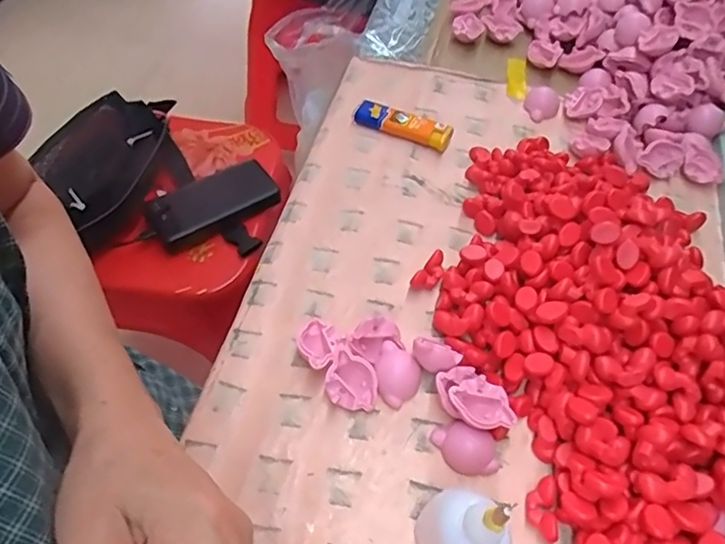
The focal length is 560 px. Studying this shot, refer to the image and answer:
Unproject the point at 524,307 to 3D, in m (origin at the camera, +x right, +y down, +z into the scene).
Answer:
(0.097, 0.021, 0.337)

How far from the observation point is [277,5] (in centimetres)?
112.3

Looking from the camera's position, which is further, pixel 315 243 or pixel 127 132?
pixel 127 132

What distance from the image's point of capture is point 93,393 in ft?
0.903

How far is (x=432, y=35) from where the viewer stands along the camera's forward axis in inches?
21.71

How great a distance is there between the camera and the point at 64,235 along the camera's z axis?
14.65 inches

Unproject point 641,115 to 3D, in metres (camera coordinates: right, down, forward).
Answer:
(0.232, -0.130, 0.470)

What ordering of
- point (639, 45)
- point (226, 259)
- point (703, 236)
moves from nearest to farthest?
point (703, 236) < point (639, 45) < point (226, 259)

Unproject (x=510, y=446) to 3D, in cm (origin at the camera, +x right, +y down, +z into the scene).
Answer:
(8.3, 9.8, 31.8)

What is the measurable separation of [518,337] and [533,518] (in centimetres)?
9.7

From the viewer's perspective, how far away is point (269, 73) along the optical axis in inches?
51.55

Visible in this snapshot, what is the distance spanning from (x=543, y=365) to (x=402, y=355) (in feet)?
0.261

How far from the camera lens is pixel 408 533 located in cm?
28.9

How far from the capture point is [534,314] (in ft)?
1.086

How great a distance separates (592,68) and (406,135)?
19.8cm

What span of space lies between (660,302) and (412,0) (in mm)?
428

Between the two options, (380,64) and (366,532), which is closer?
(366,532)

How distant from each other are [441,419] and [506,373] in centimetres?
4.6

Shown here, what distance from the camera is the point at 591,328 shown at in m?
0.315

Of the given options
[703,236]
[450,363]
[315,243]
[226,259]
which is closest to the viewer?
[450,363]

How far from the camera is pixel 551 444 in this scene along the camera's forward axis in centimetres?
30.8

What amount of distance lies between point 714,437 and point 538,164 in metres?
0.207

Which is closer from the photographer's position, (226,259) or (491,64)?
(491,64)
